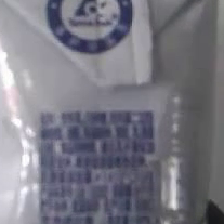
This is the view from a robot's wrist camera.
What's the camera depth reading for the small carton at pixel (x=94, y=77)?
7.6 cm, roughly.

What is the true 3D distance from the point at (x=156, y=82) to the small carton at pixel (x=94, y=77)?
The distance is about 0.9 cm.

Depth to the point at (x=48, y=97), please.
Its depth is about 7.7 cm.

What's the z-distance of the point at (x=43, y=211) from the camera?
It's roughly 7.7 cm from the lens.

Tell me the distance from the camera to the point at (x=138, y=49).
The camera is 7.6 cm from the point at (x=138, y=49).

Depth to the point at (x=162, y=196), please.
7.8 cm.

